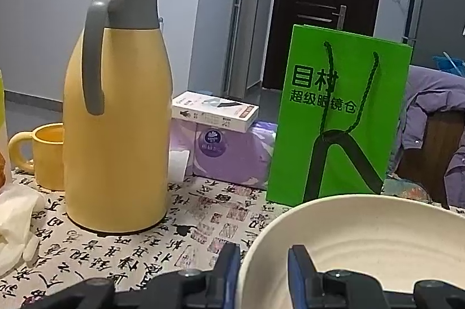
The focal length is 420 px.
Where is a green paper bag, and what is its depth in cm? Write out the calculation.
Location: (341, 99)
Edge pixels: (280, 112), (395, 132)
Apparent span = sqrt((395 - 280)**2 + (132 - 112)**2) = 117 px
True span ~ 16.9 cm
Distance from the camera = focal length * true span / apparent span = 420 * 16.9 / 117 = 60.7 cm
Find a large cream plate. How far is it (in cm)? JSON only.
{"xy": [401, 242], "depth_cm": 20.3}
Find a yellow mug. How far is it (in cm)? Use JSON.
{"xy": [46, 163], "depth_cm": 55.8}
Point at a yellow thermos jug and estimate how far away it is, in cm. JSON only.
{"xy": [118, 69], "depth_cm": 43.6}
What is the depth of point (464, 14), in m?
2.738
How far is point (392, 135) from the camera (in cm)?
58.1
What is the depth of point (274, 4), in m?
4.730
